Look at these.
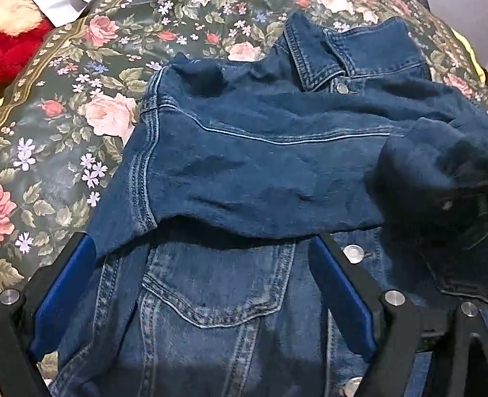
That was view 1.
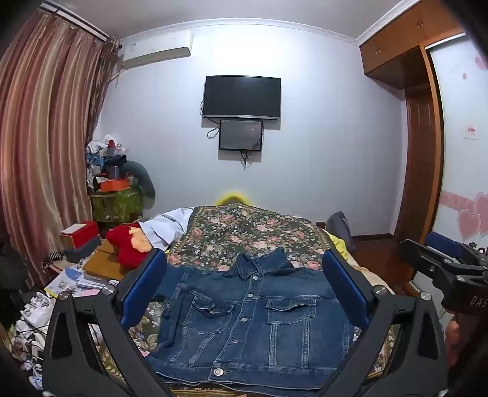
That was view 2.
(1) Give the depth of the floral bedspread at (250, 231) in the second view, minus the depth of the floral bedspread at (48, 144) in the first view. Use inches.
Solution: 30.7 inches.
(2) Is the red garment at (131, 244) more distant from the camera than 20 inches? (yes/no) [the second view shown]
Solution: Yes.
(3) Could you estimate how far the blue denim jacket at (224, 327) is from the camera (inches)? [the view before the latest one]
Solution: 7.3 inches.
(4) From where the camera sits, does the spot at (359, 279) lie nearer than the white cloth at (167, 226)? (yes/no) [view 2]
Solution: Yes.
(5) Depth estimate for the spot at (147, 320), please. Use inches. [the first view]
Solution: 7.0 inches.
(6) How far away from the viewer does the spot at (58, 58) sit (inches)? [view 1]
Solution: 9.8 inches.
